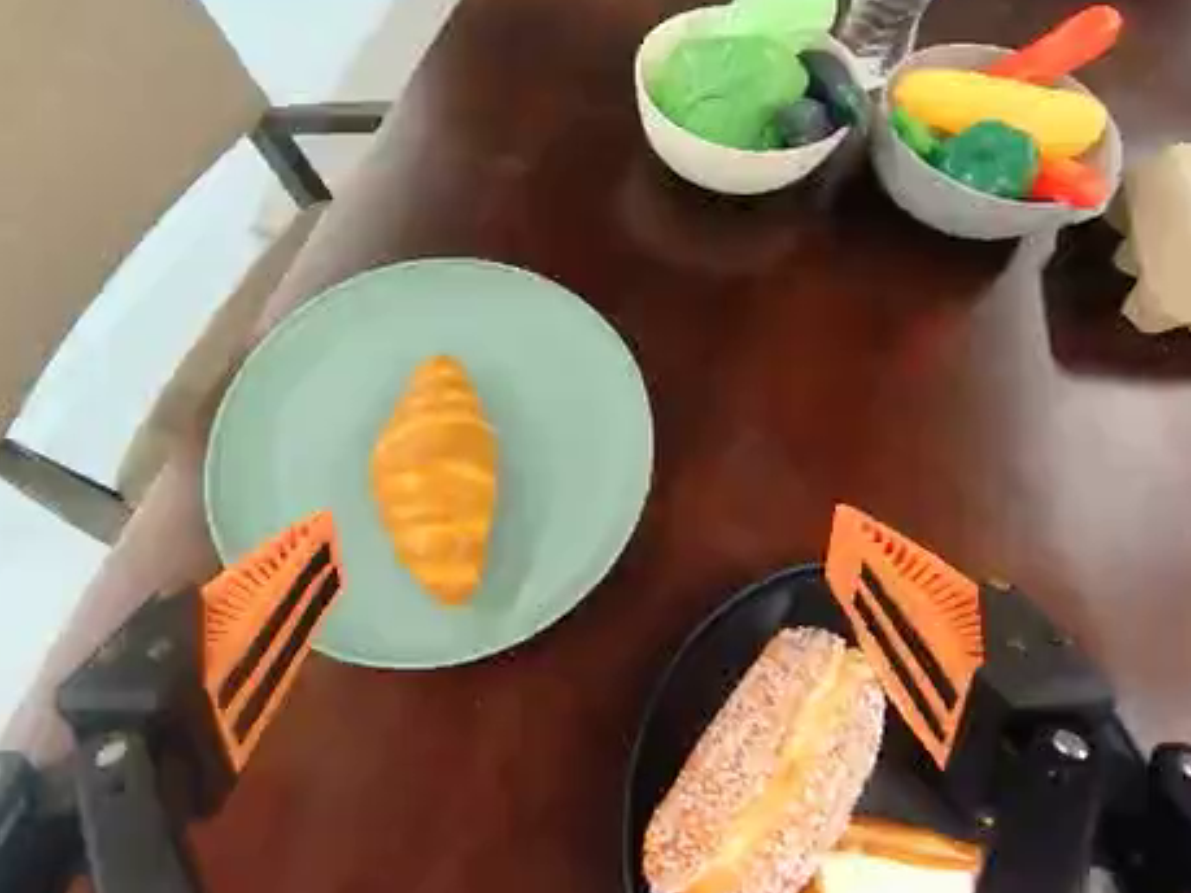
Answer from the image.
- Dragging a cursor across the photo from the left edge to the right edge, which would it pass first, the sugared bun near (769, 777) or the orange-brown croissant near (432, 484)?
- The orange-brown croissant.
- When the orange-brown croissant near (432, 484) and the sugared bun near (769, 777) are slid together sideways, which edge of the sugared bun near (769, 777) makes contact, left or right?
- Left.
